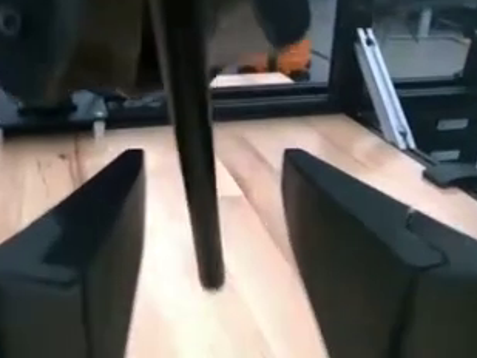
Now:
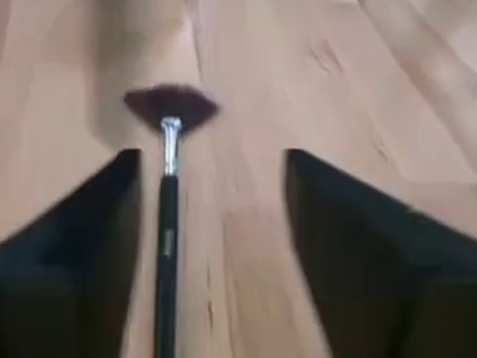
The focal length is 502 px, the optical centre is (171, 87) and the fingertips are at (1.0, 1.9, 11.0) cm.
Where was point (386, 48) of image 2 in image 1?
[271, 241]
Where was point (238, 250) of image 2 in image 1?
out of view
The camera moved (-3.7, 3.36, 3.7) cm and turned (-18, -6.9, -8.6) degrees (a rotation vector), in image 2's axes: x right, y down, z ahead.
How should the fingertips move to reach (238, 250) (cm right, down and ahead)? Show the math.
Match in image 1: out of view, so can't triangulate
Depth by eye: about 19.6 cm
Right of the camera = (x - centre x) * depth / focal length = (238 - 171) * 19.6 / 502 = 2.6 cm
Down from the camera = (y - centre y) * depth / focal length = (250 - 87) * 19.6 / 502 = 6.4 cm
Offset = (right, down, depth) - fingertips = (2.6, 6.4, 19.6) - (1.0, 1.9, 11.0) = (1.6, 4.5, 8.6) cm
If I closed now, would that point be between the fingertips? no
